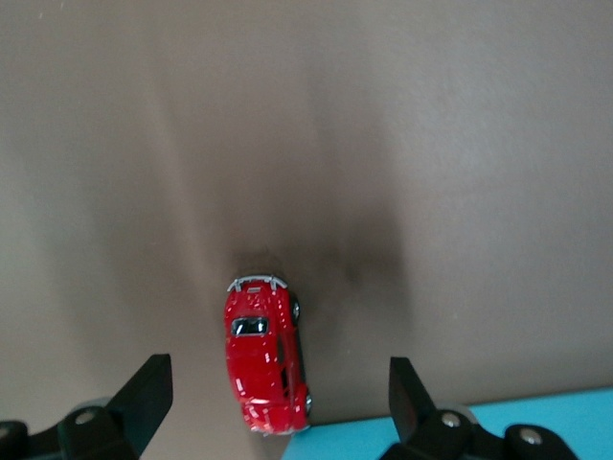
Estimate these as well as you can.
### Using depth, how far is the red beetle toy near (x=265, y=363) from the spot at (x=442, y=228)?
Just about 133 mm.

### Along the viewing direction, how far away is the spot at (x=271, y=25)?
213 mm.

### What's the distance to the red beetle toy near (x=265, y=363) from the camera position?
Its depth is about 223 mm.

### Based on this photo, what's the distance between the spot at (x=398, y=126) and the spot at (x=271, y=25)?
About 94 mm.

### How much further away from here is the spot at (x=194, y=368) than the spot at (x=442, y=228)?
Approximately 55 mm.

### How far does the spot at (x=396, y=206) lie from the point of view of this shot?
I'd say 221 mm.

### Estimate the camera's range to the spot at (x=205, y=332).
Its depth is about 266 mm.

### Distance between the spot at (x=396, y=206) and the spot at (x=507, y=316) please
The distance is about 95 mm.

